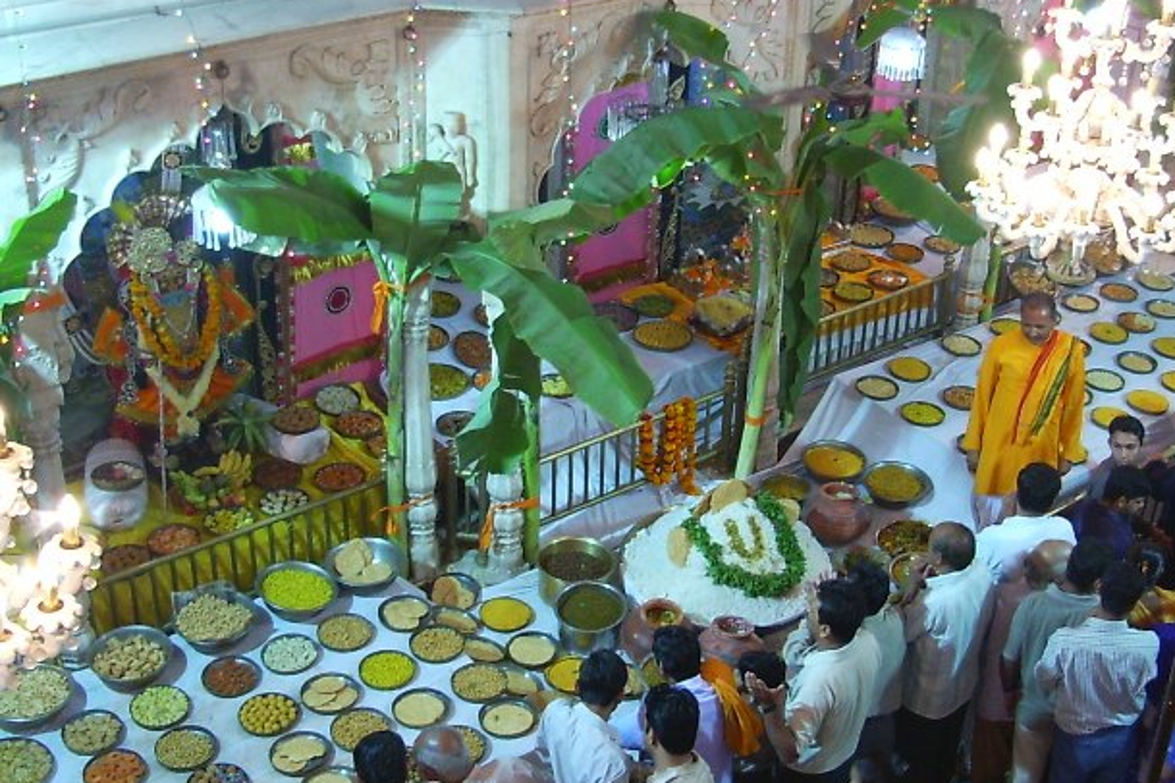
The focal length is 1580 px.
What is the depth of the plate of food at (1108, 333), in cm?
1002.7
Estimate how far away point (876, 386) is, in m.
9.234
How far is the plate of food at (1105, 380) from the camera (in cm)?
946.1
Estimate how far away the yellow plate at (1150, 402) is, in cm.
922.7
